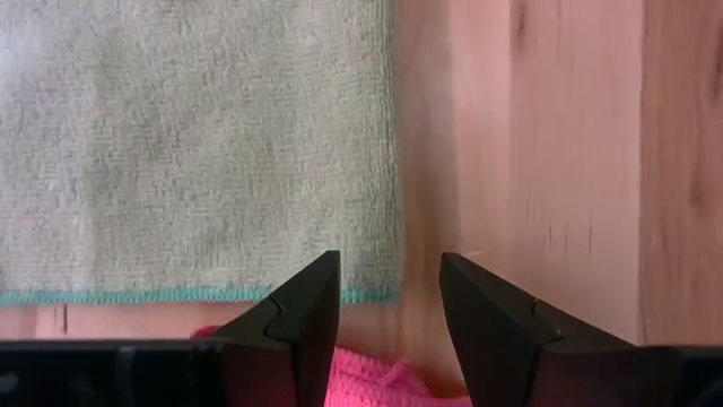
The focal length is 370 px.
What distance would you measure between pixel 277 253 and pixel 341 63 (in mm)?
72

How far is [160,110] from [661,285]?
18.8 centimetres

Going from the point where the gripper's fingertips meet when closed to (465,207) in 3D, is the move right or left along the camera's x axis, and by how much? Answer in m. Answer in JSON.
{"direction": "right", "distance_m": 0.025}

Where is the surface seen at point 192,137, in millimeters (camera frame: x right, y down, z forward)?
(-64, -26, 136)

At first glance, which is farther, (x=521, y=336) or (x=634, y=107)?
(x=634, y=107)

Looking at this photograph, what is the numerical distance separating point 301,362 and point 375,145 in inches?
3.36

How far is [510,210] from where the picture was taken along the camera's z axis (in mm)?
126

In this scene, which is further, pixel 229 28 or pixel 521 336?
pixel 229 28

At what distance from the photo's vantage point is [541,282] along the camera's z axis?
12.5 centimetres

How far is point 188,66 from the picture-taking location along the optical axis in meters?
0.136

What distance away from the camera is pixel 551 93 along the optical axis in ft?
0.412

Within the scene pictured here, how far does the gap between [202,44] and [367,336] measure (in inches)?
4.86

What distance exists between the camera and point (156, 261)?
0.136m

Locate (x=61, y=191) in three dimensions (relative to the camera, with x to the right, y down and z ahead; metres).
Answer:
(-0.117, -0.006, 0.140)

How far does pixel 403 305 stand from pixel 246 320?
0.074m

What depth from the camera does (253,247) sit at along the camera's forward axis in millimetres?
133

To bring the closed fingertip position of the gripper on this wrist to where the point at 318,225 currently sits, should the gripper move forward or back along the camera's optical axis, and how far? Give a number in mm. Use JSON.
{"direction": "forward", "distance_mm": 22}

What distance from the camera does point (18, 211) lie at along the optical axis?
0.141 m

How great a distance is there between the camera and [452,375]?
12.7 cm

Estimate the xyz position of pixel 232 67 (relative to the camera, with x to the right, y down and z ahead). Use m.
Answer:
(-0.049, -0.052, 0.135)

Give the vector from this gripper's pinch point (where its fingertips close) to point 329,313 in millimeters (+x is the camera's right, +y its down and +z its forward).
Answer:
(-18, 6, -24)

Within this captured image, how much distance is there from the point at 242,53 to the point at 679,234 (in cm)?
16.6

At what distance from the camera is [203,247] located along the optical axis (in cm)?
13.5

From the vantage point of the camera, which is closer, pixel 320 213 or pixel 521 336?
pixel 521 336

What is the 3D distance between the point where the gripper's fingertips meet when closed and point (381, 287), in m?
0.022
